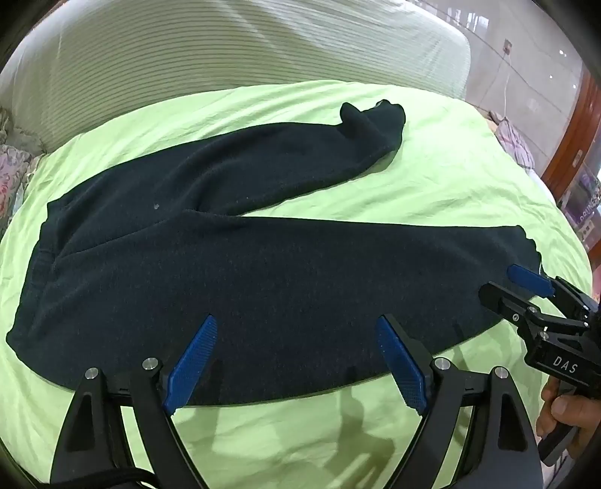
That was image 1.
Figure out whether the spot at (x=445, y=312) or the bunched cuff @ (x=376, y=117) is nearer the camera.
spot at (x=445, y=312)
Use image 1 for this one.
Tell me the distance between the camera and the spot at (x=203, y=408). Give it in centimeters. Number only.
12.1
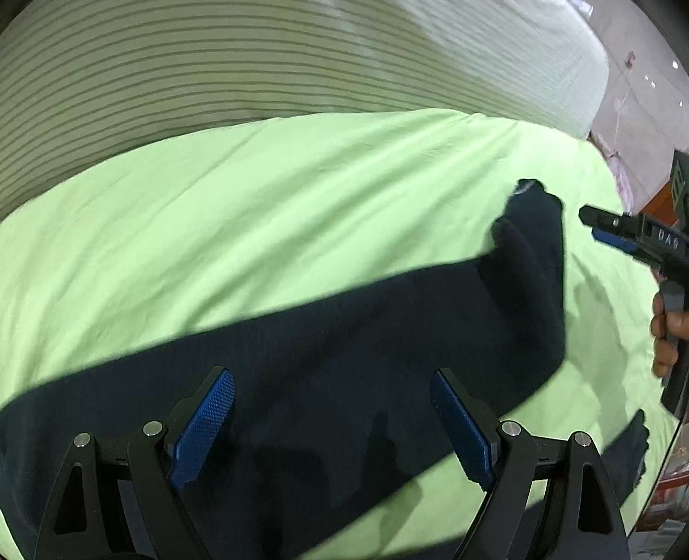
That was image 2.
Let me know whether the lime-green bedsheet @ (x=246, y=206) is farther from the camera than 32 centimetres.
nope
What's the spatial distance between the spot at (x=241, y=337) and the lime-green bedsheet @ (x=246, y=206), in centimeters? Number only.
10.0
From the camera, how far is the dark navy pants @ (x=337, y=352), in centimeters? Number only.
16.3
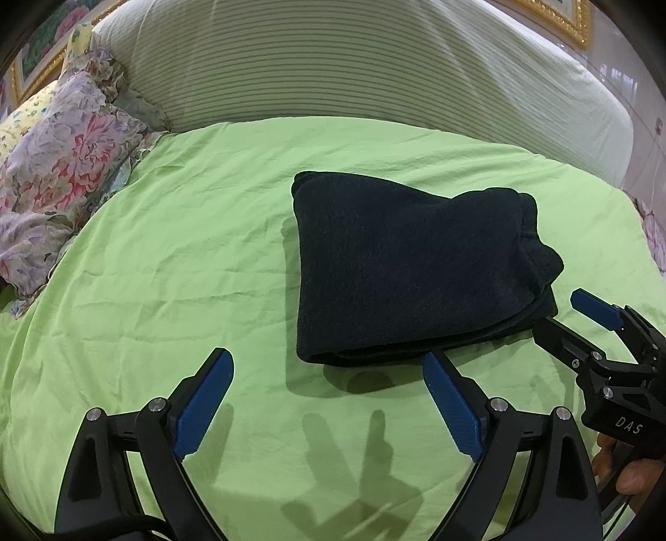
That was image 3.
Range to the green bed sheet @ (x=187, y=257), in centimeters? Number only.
23.4
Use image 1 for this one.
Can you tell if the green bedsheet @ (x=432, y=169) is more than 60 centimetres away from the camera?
nope
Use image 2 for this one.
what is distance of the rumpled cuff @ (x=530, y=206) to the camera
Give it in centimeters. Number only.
23.4
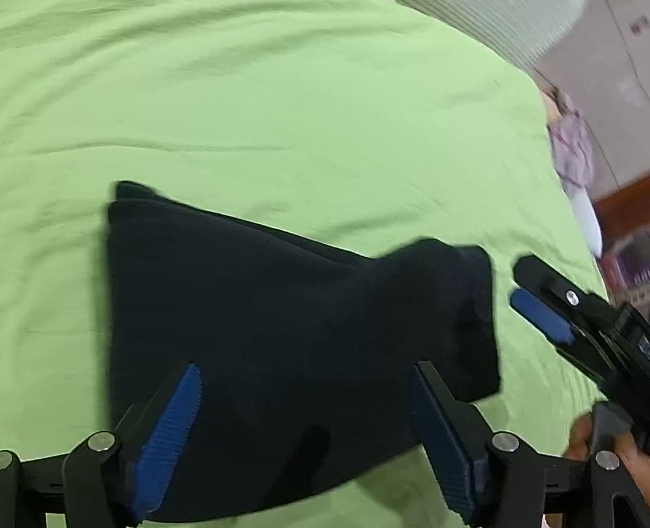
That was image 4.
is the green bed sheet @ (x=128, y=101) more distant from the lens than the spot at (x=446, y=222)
nope
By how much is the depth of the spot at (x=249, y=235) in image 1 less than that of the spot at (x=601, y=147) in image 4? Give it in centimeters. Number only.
128.1
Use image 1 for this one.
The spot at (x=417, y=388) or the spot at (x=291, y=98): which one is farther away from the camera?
spot at (x=291, y=98)
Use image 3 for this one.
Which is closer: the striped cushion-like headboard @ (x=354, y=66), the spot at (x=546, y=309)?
spot at (x=546, y=309)
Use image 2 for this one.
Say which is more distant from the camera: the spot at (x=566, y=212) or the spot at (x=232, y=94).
spot at (x=566, y=212)
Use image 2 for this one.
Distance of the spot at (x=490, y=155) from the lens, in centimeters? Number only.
25.5
